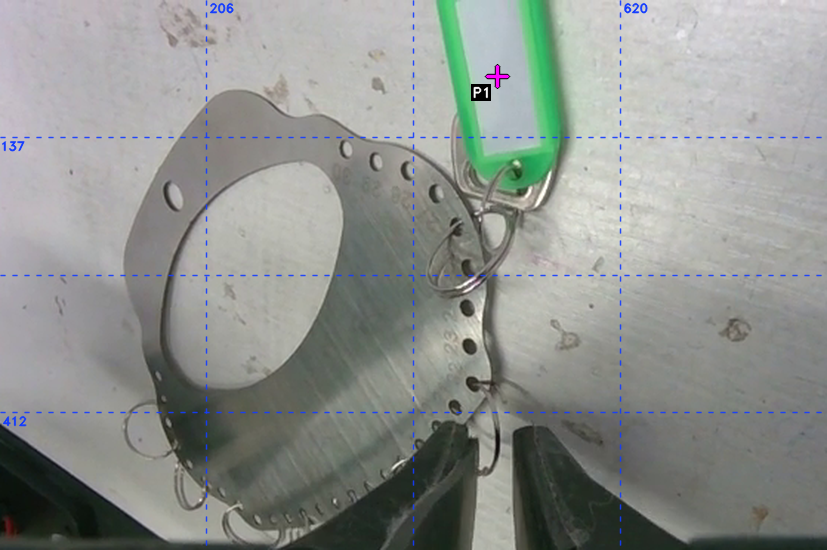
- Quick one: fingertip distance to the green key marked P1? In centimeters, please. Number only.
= 7.6
